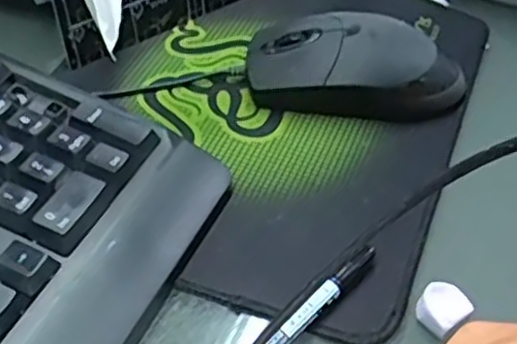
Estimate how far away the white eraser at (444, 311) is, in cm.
30.0
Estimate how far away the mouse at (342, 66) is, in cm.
38.0
